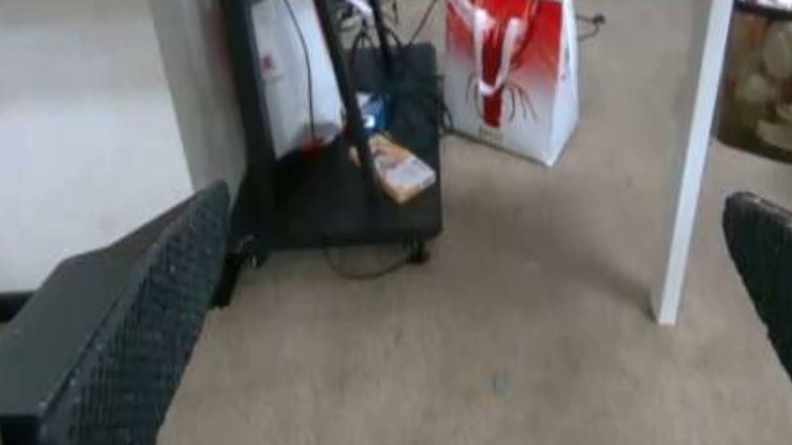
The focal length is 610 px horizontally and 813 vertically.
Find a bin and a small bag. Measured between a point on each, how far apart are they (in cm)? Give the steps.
Bin: at (778, 61), depth: about 123.8 cm
Small bag: at (510, 8), depth: about 129.9 cm
Offset in the image plane: about 55.6 cm
Depth offset = 129.9 - 123.8 = 6.1 cm
Distance = sqrt(offset in the image plane^2 + depth offset^2) = sqrt(55.6^2 + 6.1^2) = 55.9 cm
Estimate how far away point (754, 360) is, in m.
0.939
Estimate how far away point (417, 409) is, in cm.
92.8
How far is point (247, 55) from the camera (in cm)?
105.1
